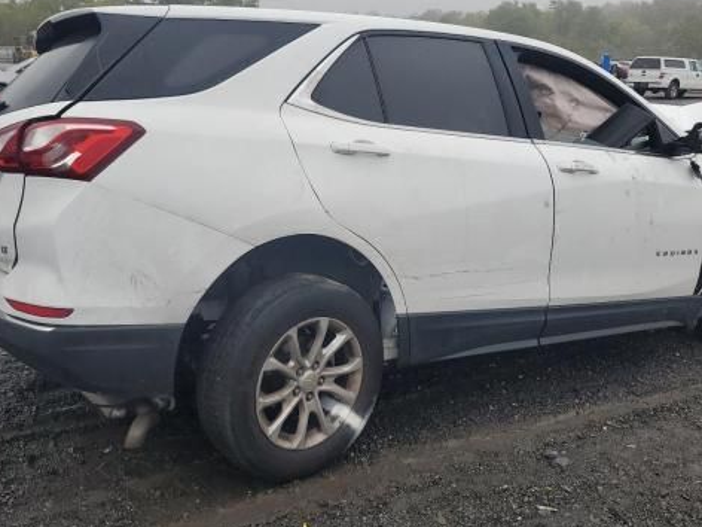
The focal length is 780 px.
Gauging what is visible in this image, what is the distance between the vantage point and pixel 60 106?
269 centimetres

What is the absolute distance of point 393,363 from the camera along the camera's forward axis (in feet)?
11.4

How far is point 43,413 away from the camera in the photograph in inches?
142

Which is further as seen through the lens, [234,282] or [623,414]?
[623,414]

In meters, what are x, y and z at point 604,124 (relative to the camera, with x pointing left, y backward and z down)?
(-1.33, -4.09, -0.73)

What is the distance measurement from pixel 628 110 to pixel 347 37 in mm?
1761

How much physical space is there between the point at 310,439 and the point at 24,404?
1.53 metres

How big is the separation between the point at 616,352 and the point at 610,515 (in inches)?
75.1

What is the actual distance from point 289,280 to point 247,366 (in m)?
0.36

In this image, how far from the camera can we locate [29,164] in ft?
8.64

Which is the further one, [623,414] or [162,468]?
[623,414]

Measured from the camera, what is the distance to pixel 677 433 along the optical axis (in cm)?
355

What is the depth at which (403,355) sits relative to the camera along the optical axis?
3287mm

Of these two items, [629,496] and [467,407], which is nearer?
[629,496]

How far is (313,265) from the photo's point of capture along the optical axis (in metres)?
3.15

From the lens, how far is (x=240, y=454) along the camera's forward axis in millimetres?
2853

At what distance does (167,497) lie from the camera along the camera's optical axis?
2931 mm

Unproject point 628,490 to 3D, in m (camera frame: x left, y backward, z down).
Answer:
(-1.07, -3.05, 0.88)

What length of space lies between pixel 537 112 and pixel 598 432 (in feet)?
4.97

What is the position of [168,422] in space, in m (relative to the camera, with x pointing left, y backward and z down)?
(0.82, -3.54, 0.71)

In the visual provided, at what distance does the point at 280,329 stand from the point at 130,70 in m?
1.07
